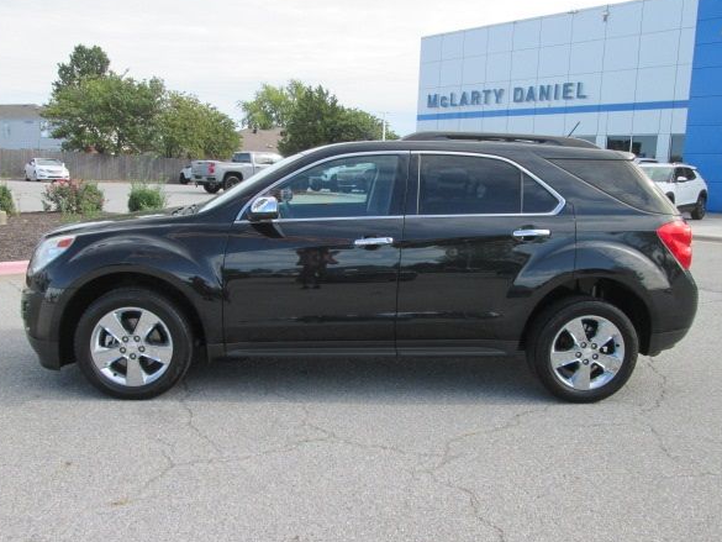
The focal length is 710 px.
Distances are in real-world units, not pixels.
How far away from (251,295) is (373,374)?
1.33 metres

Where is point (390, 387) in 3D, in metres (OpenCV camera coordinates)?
(0.22, 0.87, 5.31)

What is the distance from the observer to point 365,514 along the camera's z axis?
133 inches

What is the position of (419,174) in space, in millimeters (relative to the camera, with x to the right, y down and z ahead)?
(406, -675, 4966)

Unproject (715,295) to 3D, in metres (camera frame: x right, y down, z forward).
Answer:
(4.79, 0.33, 9.58)

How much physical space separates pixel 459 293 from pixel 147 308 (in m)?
2.13

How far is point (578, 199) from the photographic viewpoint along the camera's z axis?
5.01 m

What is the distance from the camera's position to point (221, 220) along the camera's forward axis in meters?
4.81

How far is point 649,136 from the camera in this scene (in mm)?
30854

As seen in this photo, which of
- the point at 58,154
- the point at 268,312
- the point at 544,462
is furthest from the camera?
the point at 58,154

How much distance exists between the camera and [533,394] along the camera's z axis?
521 centimetres

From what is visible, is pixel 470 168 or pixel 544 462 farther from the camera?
pixel 470 168

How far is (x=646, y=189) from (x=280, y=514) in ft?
11.5

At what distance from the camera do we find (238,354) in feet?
16.0

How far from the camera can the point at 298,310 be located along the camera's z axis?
482cm

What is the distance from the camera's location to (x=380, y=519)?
3343 mm

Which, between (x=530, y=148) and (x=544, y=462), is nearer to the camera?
(x=544, y=462)

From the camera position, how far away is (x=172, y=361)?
15.8 ft

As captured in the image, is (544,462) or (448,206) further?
(448,206)

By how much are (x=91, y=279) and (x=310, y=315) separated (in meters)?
1.50

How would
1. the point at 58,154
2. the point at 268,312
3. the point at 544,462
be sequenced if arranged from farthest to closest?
the point at 58,154 → the point at 268,312 → the point at 544,462

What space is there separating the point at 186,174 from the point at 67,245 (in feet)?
129

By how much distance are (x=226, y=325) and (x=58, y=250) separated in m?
1.26
